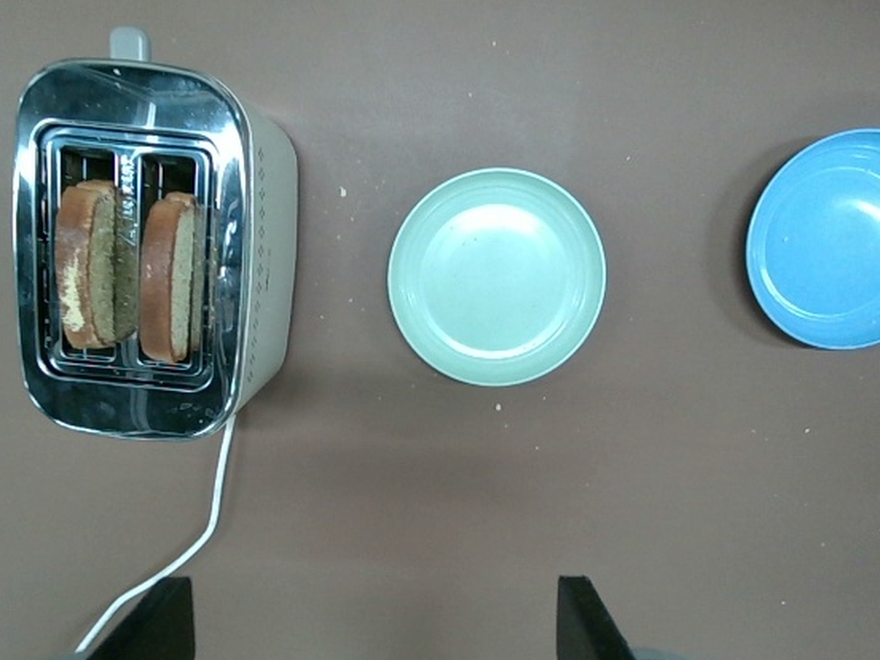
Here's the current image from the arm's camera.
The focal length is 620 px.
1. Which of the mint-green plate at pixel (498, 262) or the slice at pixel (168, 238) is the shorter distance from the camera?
Pretty sure it's the slice.
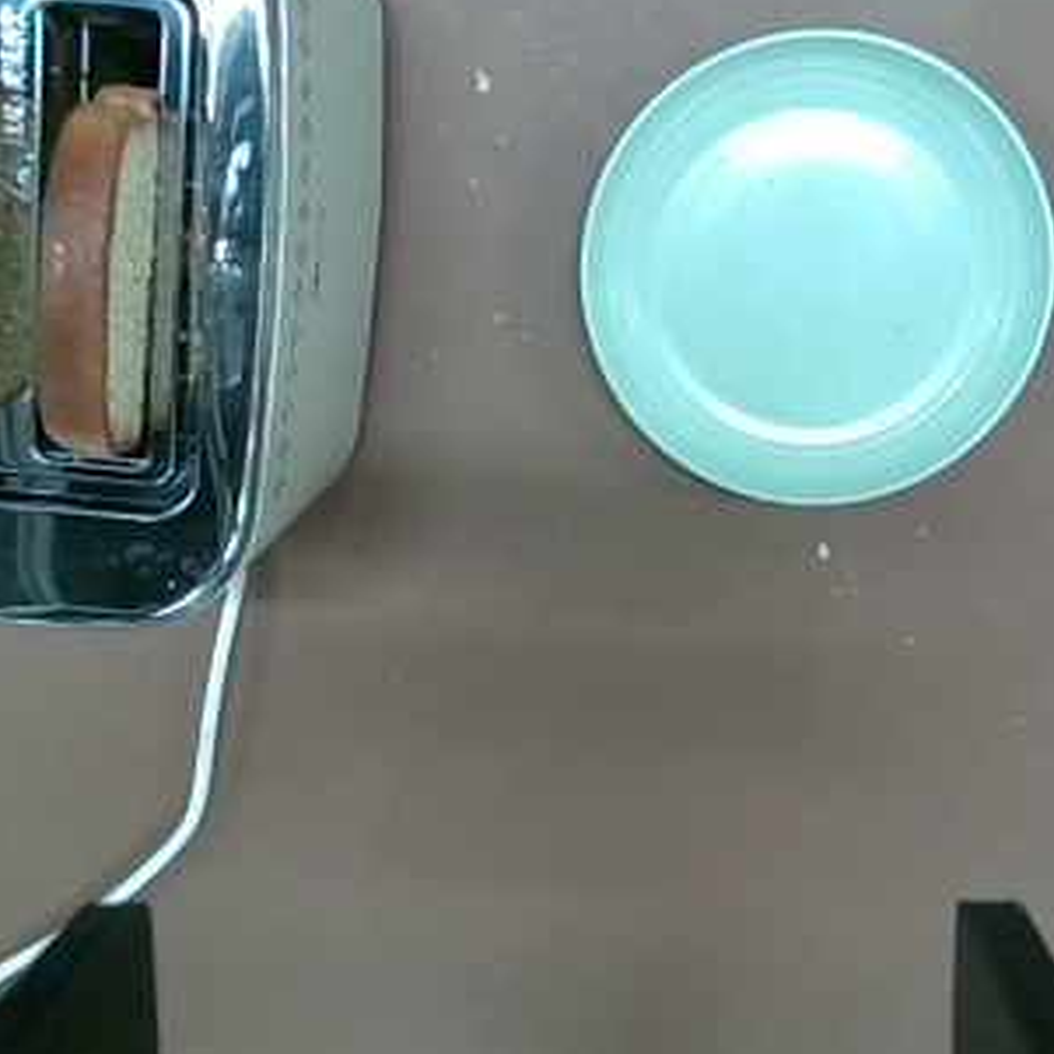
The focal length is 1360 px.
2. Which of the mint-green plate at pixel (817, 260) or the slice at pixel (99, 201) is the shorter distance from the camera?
Pretty sure it's the slice.
